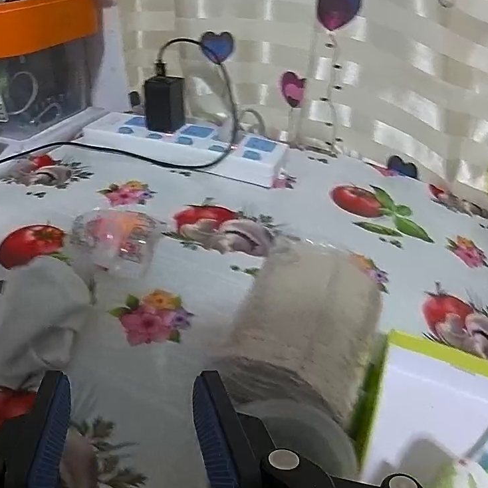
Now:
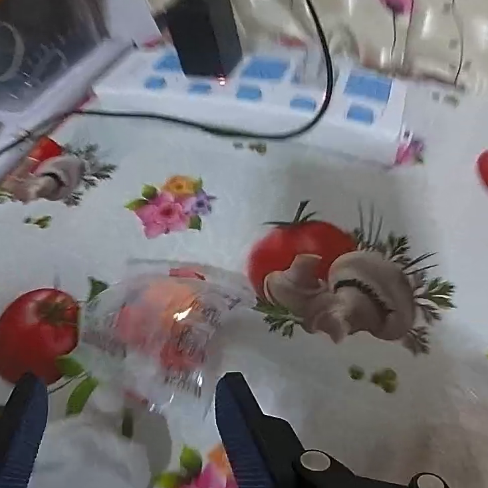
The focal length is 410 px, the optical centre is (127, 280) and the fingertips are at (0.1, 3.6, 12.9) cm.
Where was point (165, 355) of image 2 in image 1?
[121, 244]
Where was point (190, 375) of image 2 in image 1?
[134, 259]
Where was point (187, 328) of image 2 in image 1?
[135, 234]
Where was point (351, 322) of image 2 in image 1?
[232, 247]
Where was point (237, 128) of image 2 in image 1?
[172, 163]
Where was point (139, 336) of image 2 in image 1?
[105, 237]
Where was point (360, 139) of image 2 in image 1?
[250, 170]
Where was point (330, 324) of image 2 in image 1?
[220, 246]
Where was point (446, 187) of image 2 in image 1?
[307, 200]
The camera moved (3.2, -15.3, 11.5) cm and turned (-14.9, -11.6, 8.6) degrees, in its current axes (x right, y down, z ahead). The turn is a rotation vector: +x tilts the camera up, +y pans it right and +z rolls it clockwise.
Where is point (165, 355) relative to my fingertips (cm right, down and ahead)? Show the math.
Match in image 1: (121, 244)
Lens distortion: small
Corrected for the turn = (121, 244) rotated by (14.9, 11.6, -8.6) degrees = (193, 125)
Disparity in y = 125 - 355 = -230 px
Pixels from centre = 125 - 280 = -155 px
Depth = (focal length × move down - pixels from centre × move ahead) / disparity = (410 × (-15.3) - (-155) × 11.5) / (-230) = (-6273 - (-1782.5)) / (-230) = -4490.5 / (-230) = 19.5 cm
Right of the camera = (x - centre x) × depth / focal length = (165 - 127) × 19.5 / 410 = 1.8 cm
Down from the camera = (y - centre y) × depth / focal length = (355 - 280) × 19.5 / 410 = 3.6 cm
From the fingertips = (right, down, depth) - fingertips = (1.8, 3.6, 19.5) - (0.1, 3.6, 12.9) = (1.7, 0.0, 6.6) cm
Between the fingers? no
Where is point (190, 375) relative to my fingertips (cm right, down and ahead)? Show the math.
Match in image 1: (134, 259)
Lens distortion: small
Corrected for the turn = (134, 259) rotated by (14.9, 11.6, -8.6) degrees = (209, 139)
Disparity in y = 139 - 375 = -236 px
Pixels from centre = 139 - 280 = -141 px
Depth = (focal length × move down - pixels from centre × move ahead) / disparity = (410 × (-15.3) - (-141) × 11.5) / (-236) = (-6273 - (-1621.5)) / (-236) = -4651.5 / (-236) = 19.7 cm
Right of the camera ≈ 3.1 cm
Down from the camera ≈ 4.7 cm
From the fingertips = (right, down, depth) - fingertips = (3.1, 4.7, 19.7) - (0.1, 3.6, 12.9) = (3.0, 1.1, 6.8) cm
Between the fingers? no
